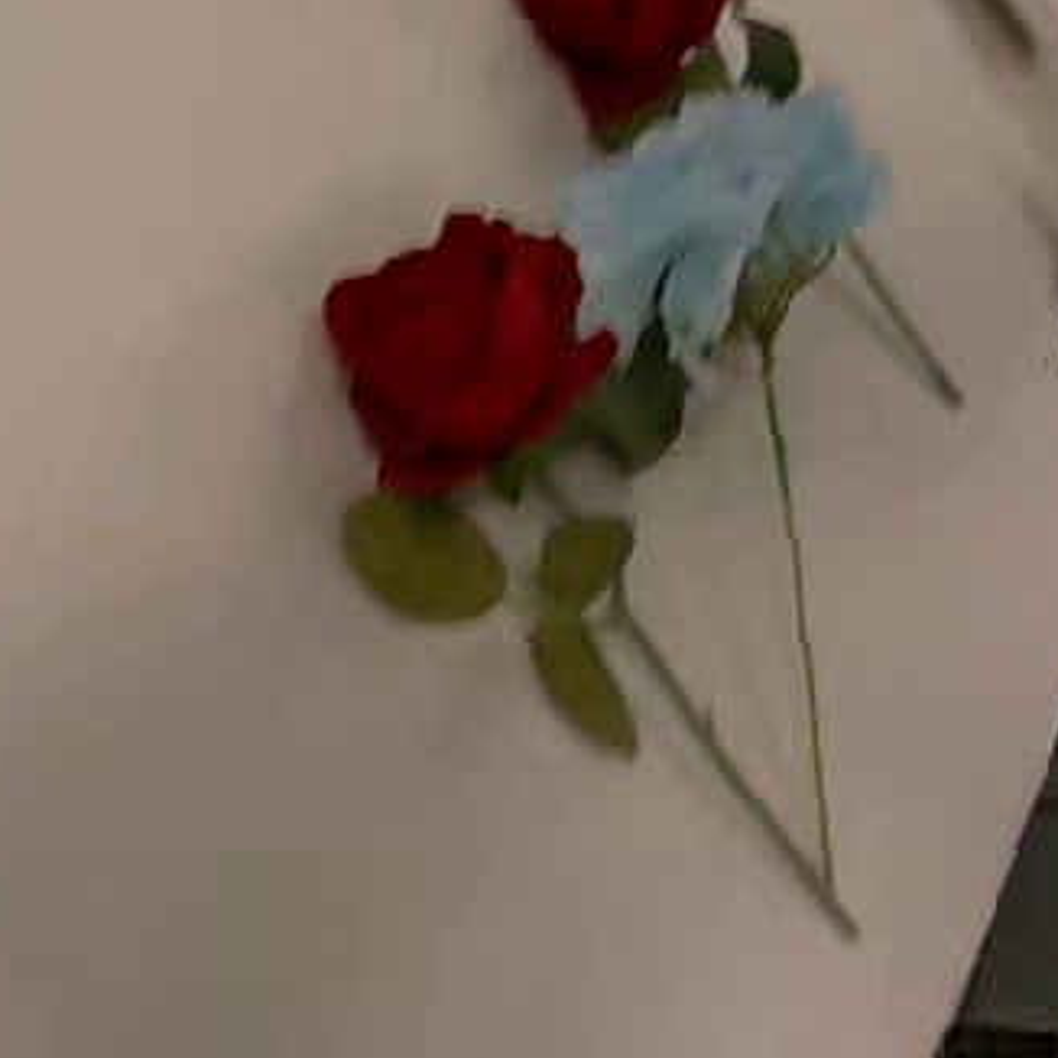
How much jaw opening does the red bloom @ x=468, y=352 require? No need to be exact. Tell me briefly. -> 81 mm wide.
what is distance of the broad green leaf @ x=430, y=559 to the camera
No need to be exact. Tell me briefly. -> Close to 416 mm.
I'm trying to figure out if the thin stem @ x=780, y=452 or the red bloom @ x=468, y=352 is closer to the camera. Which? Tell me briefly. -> Looks like the red bloom.
